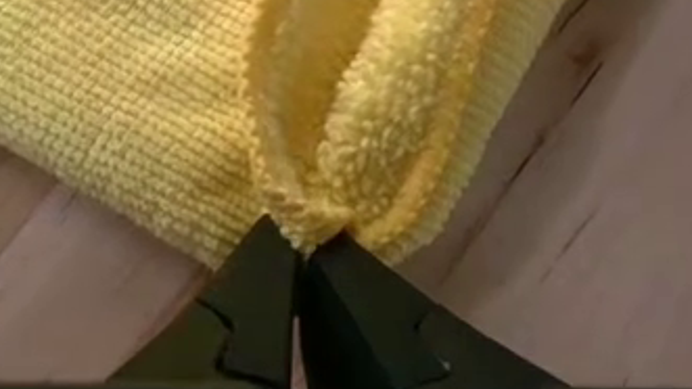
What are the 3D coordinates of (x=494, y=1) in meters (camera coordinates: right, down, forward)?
(0.023, -0.030, 0.107)

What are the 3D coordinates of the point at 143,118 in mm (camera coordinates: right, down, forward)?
(-33, -12, 105)

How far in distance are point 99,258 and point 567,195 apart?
79mm

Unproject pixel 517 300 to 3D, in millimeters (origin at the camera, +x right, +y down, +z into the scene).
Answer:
(28, 17, 120)

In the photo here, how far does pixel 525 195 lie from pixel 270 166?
1.78 inches

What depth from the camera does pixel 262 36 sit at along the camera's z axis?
10.5 centimetres

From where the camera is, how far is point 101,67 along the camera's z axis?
4.14 inches

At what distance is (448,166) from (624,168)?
0.034 metres

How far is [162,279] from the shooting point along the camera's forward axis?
0.110 meters

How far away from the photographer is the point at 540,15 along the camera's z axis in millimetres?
113

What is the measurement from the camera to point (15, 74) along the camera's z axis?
0.103 metres

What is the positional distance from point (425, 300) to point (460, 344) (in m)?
0.010

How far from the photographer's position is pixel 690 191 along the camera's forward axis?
0.125m

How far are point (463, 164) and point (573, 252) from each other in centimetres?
2.7

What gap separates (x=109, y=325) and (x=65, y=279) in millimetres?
10

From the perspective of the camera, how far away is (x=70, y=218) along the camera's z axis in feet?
0.352

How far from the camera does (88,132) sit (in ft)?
0.341

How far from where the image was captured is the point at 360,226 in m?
0.104
